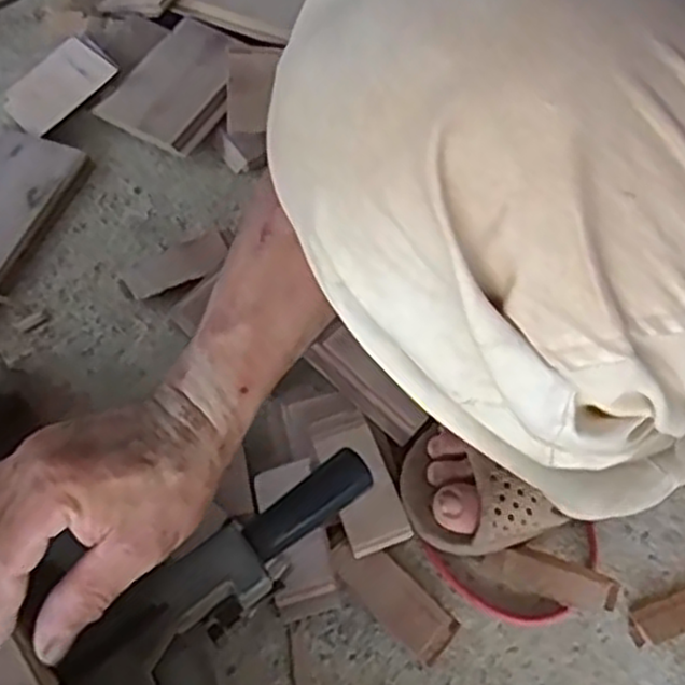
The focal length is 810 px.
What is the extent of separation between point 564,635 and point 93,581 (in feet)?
1.022

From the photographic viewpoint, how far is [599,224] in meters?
0.217

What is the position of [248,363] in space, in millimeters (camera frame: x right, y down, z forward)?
(-48, 10, 427)

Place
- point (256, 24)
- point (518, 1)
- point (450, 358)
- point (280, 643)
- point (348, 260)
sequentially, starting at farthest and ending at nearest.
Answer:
point (256, 24) → point (280, 643) → point (450, 358) → point (348, 260) → point (518, 1)

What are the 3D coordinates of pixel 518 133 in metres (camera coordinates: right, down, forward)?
(0.046, -0.054, 0.205)

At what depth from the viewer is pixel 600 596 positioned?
525mm

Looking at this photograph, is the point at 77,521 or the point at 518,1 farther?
the point at 77,521

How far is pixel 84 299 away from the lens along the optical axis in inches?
26.12

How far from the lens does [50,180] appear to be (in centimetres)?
70.7

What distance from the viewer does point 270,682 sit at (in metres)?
0.530

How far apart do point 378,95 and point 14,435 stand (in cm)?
43.0

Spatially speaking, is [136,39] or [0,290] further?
[136,39]

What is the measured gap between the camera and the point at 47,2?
2.713ft

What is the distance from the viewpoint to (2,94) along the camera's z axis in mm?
774

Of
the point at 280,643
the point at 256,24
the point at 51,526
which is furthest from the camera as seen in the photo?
the point at 256,24

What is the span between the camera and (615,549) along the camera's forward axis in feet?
1.883

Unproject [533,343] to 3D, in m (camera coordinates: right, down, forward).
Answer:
(0.059, 0.000, 0.247)

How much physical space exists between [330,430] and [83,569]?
0.224 meters

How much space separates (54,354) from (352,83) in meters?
0.481

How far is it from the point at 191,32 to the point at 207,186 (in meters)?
0.171

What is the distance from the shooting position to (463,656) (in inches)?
21.21

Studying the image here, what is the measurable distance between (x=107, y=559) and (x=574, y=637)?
1.033ft

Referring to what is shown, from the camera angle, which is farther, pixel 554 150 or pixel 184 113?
pixel 184 113
